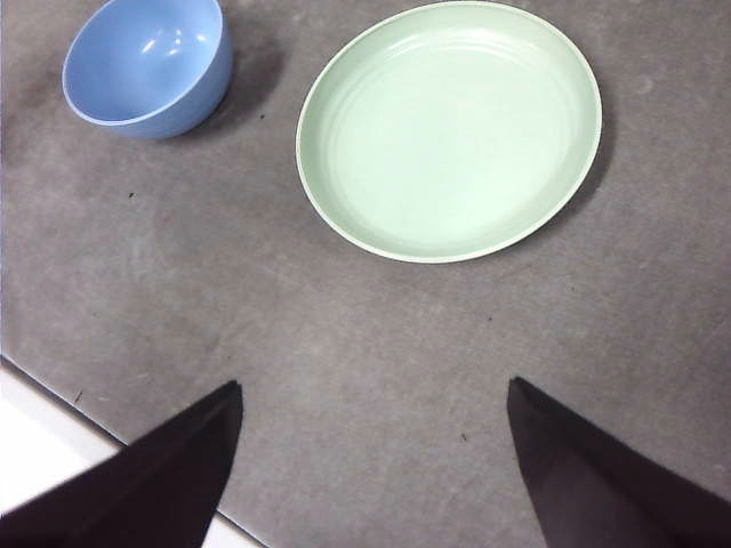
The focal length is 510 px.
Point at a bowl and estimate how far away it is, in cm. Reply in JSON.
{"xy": [150, 64], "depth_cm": 44.9}
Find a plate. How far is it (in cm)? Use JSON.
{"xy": [448, 128], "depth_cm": 36.5}
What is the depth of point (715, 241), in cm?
30.2
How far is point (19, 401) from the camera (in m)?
0.37
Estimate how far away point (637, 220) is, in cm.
31.6
